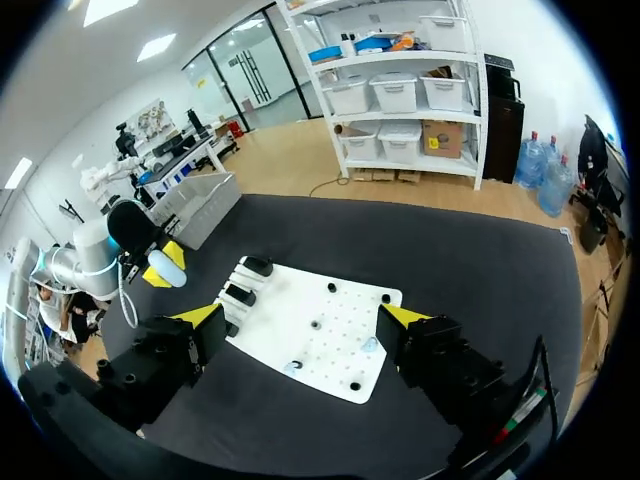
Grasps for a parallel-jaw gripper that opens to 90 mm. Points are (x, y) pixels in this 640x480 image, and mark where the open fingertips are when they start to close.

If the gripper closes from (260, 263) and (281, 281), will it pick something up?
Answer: No

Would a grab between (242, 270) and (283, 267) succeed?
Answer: Yes

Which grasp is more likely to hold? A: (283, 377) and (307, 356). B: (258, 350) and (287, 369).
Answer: A

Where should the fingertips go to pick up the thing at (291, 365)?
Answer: [[285, 359], [303, 373]]

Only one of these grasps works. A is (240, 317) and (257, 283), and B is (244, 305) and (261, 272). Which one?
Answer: A

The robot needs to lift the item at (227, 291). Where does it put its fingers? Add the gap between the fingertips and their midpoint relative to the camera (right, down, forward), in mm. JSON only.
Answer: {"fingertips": [[238, 308], [250, 287]], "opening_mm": 42, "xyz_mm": [-104, 107, 329]}

